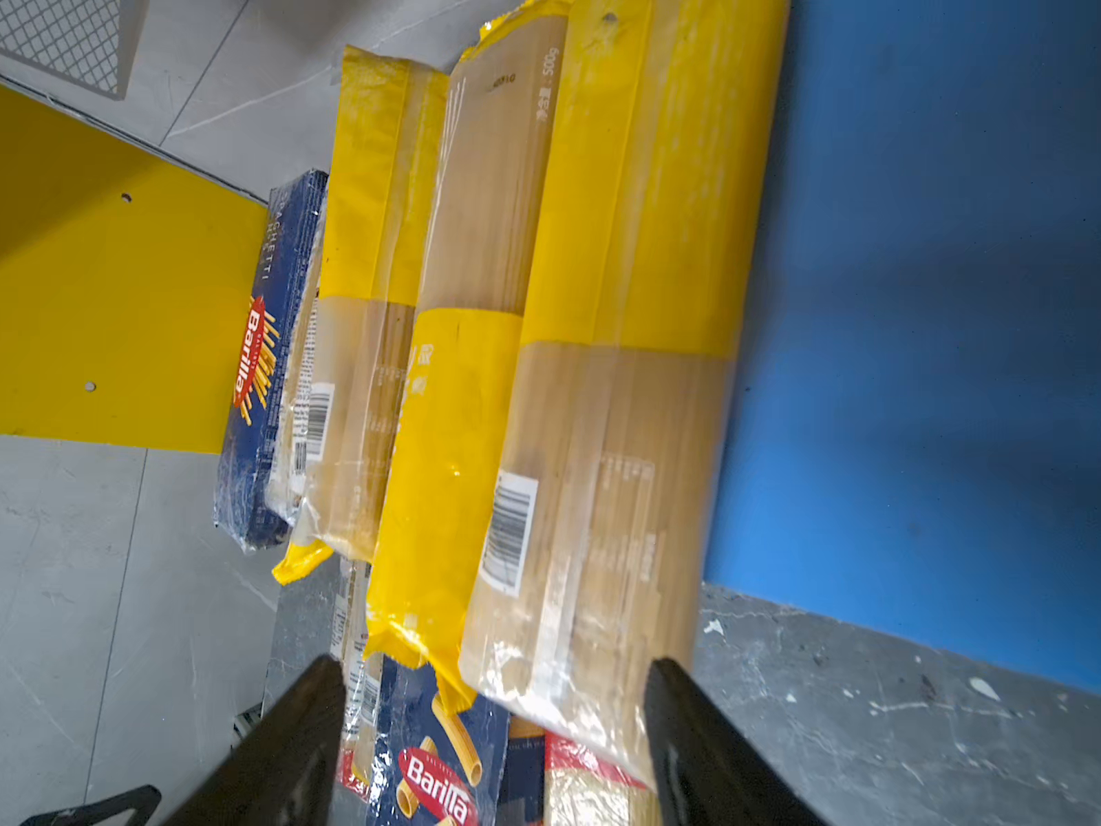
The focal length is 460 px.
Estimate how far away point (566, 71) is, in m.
0.188
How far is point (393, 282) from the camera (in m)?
0.251
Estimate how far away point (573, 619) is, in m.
0.150
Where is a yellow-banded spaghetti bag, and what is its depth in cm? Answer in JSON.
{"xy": [586, 589], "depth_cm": 14.9}
